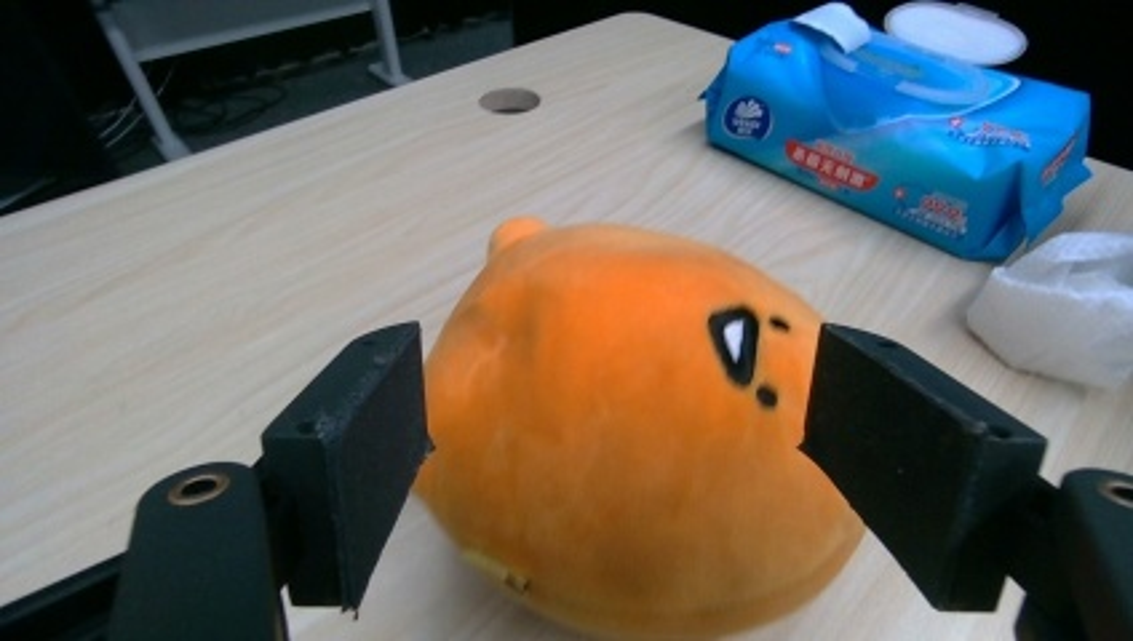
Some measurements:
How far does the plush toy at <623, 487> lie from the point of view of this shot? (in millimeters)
about 118 millimeters
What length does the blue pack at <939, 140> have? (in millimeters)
about 217 millimeters
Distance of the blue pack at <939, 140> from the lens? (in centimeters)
about 31 centimeters
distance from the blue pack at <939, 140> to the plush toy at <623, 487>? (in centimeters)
about 30 centimeters
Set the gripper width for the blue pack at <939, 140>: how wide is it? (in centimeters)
about 11 centimeters
